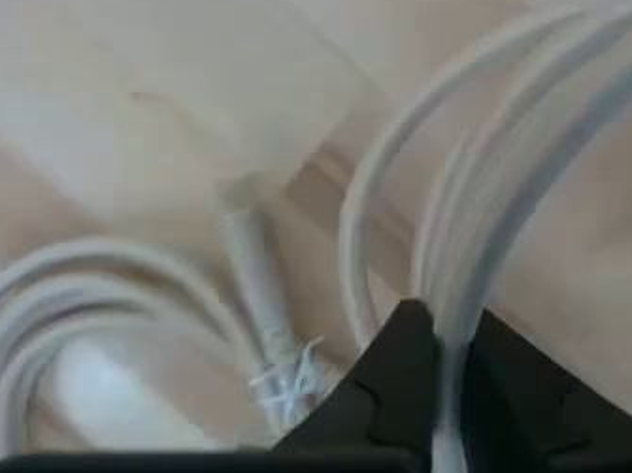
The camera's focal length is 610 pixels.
| pixel (615, 332) range from camera (inches) | 7.0 |
| distance from camera to pixel (55, 383) (inches) | 9.4 |
| which nearer pixel (57, 236) vs pixel (436, 117) | pixel (436, 117) |
| pixel (578, 127)-pixel (138, 230) closer to camera | pixel (578, 127) |
| estimated 3D distance, pixel (138, 230) to pixel (55, 383) (inches) | 2.9 |
